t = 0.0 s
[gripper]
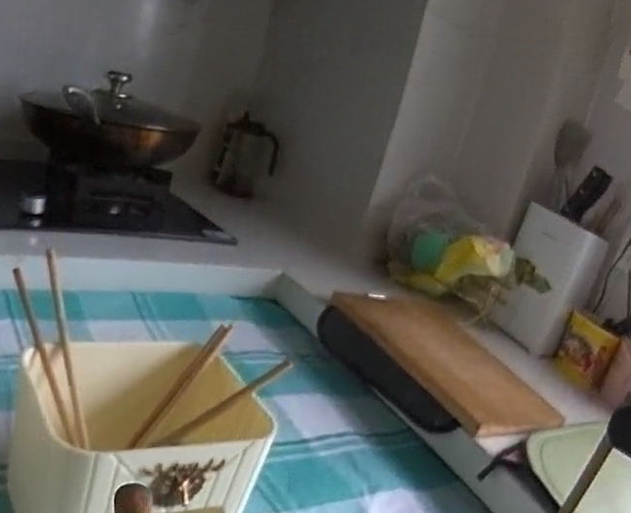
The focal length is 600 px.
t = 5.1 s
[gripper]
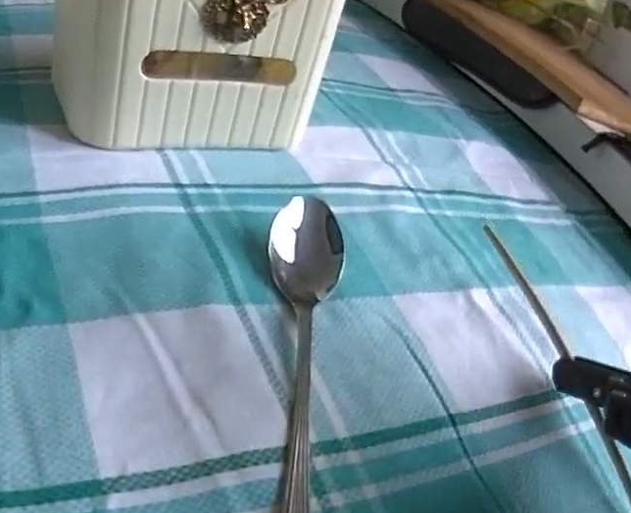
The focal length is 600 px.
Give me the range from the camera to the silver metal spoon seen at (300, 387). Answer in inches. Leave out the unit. 9.8
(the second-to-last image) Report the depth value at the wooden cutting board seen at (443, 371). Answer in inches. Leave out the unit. 29.6
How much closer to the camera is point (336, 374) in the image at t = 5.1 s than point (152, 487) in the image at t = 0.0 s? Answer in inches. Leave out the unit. 3.0
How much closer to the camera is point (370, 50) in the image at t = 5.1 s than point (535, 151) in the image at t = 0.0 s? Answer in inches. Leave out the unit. 16.6
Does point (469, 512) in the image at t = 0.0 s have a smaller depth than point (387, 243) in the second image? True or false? false
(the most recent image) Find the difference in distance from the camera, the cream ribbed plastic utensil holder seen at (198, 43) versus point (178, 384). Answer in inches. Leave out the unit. 3.9
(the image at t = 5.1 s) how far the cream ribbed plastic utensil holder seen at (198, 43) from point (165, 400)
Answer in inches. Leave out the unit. 8.2
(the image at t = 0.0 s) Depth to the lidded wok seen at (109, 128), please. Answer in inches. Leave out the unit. 35.1
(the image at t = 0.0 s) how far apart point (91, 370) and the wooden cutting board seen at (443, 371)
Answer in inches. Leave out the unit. 18.5
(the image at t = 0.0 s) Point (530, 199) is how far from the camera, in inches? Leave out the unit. 44.8
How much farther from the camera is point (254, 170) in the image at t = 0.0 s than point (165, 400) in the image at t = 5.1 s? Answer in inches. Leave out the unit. 45.8
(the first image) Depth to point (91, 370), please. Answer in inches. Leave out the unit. 16.7
